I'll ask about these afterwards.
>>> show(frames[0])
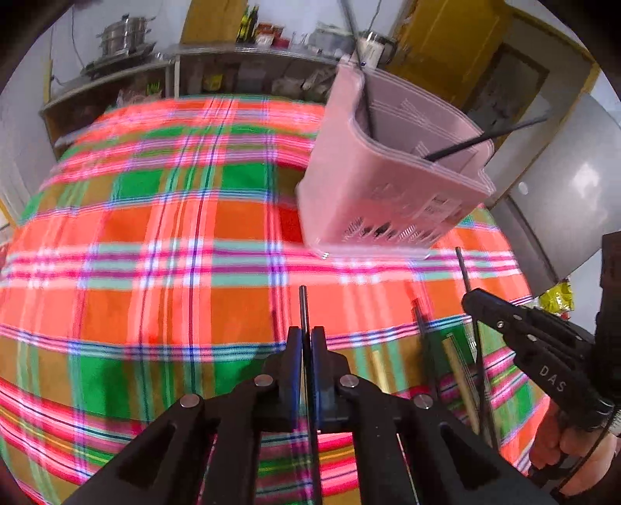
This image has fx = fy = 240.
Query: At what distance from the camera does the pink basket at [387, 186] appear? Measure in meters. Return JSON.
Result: {"answer_m": 0.142}
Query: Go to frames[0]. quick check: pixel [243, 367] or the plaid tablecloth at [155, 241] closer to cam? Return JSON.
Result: {"answer": "pixel [243, 367]"}
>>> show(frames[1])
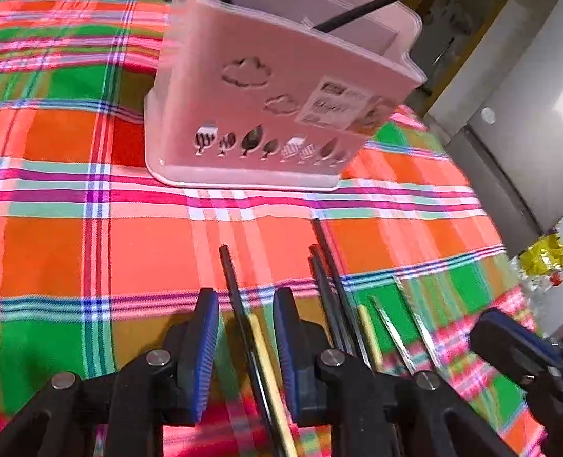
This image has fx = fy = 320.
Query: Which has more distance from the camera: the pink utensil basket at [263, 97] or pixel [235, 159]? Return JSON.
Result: {"answer": "pixel [235, 159]"}
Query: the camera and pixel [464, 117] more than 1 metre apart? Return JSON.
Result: {"answer": true}
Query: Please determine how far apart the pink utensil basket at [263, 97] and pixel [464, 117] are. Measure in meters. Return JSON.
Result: {"answer_m": 2.972}
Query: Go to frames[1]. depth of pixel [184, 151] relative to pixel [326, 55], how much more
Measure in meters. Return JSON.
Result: {"answer_m": 0.033}
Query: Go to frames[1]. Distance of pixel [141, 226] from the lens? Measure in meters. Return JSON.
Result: {"answer_m": 0.151}
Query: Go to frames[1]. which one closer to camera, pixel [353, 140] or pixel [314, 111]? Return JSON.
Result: {"answer": "pixel [314, 111]"}
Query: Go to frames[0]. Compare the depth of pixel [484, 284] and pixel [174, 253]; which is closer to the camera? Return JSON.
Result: {"answer": "pixel [174, 253]"}
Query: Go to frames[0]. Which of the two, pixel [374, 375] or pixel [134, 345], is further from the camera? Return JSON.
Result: {"answer": "pixel [374, 375]"}
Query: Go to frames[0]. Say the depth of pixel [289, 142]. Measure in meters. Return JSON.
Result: {"answer_m": 0.265}
